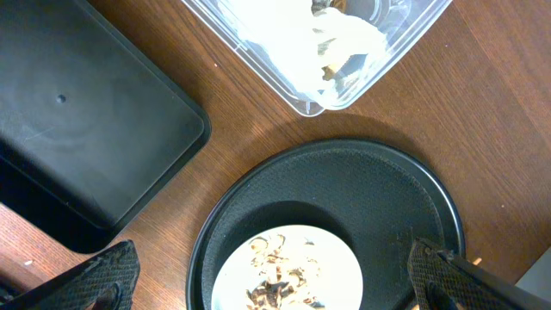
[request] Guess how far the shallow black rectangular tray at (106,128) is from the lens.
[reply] The camera is 0.291 meters from the shallow black rectangular tray at (106,128).
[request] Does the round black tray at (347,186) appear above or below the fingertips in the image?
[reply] In the image, the round black tray at (347,186) is above the fingertips.
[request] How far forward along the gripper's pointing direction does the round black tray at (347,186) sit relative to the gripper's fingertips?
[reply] 0.226 meters forward.
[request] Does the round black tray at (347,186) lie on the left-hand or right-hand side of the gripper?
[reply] Right!
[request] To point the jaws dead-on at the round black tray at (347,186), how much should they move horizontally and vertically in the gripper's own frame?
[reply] In the gripper's own frame, pointing the fingers straight at the round black tray at (347,186) calls for a shift of 0.088 meters to the right and 0.115 meters down.
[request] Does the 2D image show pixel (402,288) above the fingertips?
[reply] No.
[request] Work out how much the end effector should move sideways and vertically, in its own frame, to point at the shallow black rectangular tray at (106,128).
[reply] To line the gripper up with the shallow black rectangular tray at (106,128) in its own frame, it should move 0.178 meters to the left and 0.030 meters down.
